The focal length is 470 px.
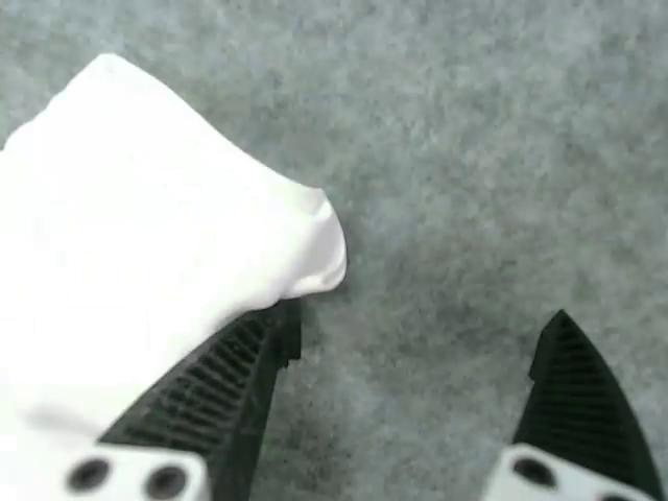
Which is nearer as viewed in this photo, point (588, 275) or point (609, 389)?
point (609, 389)

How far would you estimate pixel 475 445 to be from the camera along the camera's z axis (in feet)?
0.452

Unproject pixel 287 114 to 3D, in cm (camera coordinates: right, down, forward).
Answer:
(-0.9, -3.0, 10.7)

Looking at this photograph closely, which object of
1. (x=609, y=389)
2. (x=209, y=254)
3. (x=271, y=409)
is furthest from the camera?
(x=271, y=409)

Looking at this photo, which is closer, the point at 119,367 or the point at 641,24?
the point at 641,24

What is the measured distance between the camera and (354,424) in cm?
13.7

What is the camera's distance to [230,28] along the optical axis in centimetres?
10.1

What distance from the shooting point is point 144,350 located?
12.3cm

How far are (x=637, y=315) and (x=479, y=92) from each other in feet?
0.233

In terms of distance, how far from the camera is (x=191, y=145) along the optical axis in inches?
4.24

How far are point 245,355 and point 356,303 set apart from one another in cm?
3.3

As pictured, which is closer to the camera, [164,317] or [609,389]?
[609,389]

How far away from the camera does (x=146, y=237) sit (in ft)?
0.375

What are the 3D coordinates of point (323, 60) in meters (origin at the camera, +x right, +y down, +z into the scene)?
(-0.001, -0.040, 0.103)

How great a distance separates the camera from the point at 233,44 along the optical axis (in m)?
0.102

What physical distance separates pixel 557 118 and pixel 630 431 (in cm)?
6.5

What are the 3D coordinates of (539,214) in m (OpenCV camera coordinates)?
(0.050, -0.007, 0.113)

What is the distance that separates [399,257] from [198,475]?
0.067 metres

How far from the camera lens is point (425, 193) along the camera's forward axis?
112 millimetres

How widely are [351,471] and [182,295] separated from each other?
75 mm

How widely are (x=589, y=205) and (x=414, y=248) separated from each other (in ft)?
0.136

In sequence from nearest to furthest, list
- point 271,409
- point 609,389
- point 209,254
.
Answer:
point 609,389 → point 209,254 → point 271,409

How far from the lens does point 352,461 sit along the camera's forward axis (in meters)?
0.142
